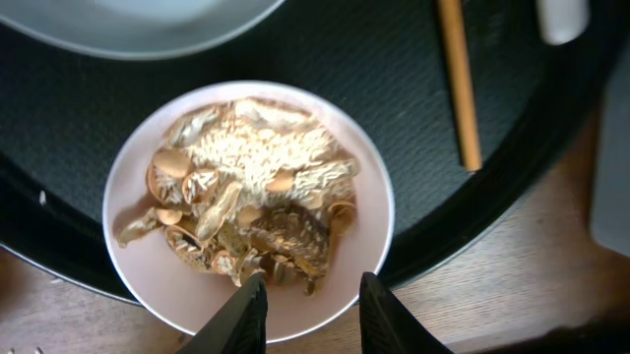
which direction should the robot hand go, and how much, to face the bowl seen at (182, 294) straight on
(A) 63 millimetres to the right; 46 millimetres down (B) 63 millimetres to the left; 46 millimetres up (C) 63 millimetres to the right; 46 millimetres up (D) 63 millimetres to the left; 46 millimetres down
D
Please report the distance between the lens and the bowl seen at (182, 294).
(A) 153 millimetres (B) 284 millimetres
A
